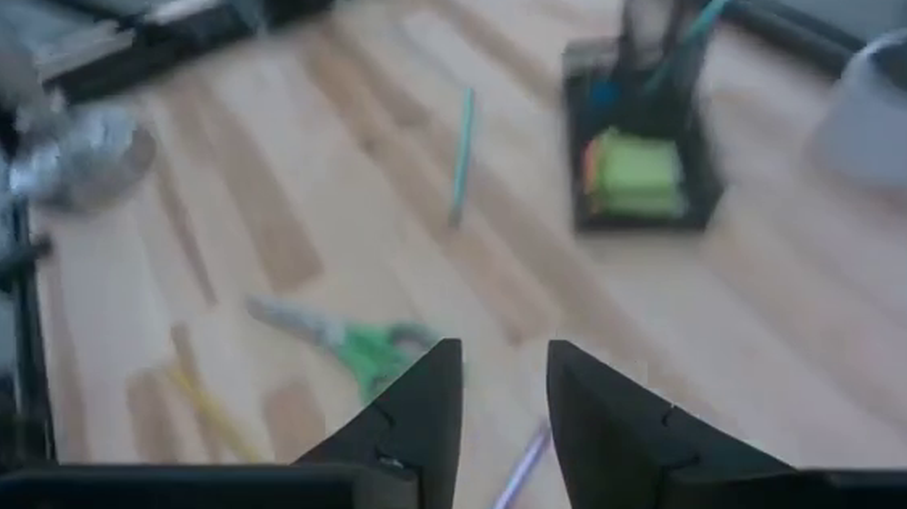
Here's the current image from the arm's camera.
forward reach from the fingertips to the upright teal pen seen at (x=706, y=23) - 0.333 m
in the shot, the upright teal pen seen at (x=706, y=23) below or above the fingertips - Above
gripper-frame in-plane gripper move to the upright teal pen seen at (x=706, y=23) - Right 0.177 m, up 0.092 m
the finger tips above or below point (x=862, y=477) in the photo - Above
